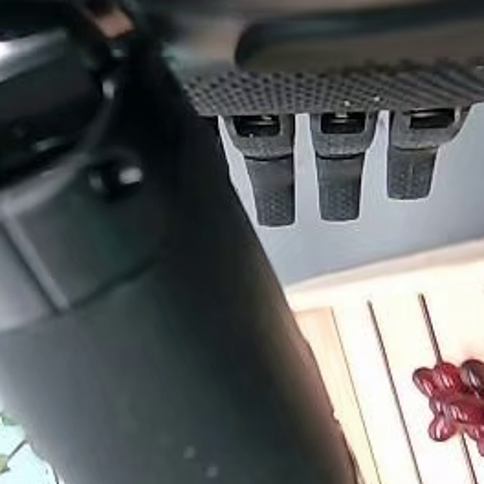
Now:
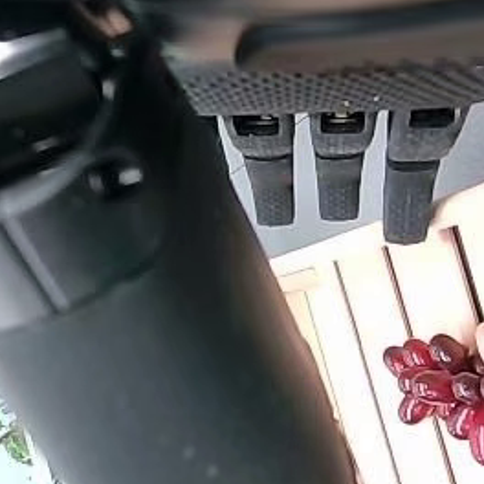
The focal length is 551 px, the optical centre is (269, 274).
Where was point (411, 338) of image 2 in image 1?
[441, 362]
